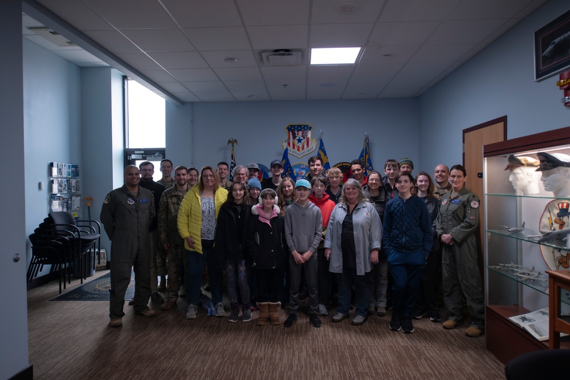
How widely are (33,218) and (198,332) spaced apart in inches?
137

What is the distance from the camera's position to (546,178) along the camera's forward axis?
2.30m

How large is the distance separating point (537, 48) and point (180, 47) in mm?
3631

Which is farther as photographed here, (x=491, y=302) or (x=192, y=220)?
(x=192, y=220)

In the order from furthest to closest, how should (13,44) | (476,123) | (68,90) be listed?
(68,90)
(476,123)
(13,44)

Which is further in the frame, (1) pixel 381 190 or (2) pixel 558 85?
(1) pixel 381 190

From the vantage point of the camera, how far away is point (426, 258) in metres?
3.38

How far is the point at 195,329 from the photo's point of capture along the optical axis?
131 inches

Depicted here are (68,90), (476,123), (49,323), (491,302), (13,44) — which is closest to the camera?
(13,44)

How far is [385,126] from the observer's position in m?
6.38

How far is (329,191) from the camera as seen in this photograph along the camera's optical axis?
4.17 metres

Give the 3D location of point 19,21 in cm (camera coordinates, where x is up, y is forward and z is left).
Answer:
(124, 245, 196)

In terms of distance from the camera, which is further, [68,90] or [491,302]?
[68,90]

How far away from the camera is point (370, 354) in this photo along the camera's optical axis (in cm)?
279

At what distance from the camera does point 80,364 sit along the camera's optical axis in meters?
2.71

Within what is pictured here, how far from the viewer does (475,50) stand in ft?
13.2

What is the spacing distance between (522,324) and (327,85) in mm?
4099

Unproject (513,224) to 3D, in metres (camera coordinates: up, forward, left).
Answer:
(-0.29, 2.76, -1.90)

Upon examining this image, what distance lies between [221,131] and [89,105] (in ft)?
8.05

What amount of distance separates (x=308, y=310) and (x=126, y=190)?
2.33 metres

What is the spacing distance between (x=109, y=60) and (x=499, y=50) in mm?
4513

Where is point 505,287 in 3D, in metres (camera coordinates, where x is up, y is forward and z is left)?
(-0.83, 2.85, -1.89)

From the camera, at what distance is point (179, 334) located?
127 inches
